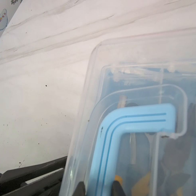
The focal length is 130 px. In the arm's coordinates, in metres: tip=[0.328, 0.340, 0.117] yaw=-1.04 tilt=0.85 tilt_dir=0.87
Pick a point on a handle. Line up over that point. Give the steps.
Handle: pixel (138, 120)
Going straight down, the gripper lands at: (95, 190)
Offset right in the picture ≈ 0.034 m
Offset up in the picture ≈ 0.044 m
Picture right, in the arm's axes = (cos(yaw), sin(yaw)) = (cos(-1.04), sin(-1.04)) = (0.506, -0.862)
Picture up, in the arm's axes = (-sin(yaw), cos(yaw)) = (0.862, 0.506)
Move = offset right * picture right + offset up * picture up = 0.034 * (0.506, -0.862) + 0.044 * (0.862, 0.506) = (0.055, -0.007) m
New position = tip + move = (0.328, 0.340) + (0.055, -0.007) = (0.383, 0.333) m
Length of the move = sqrt(0.055^2 + (-0.007)^2) = 0.055 m
Already lined up (within 0.02 m)? 0.055 >= 0.02, so no
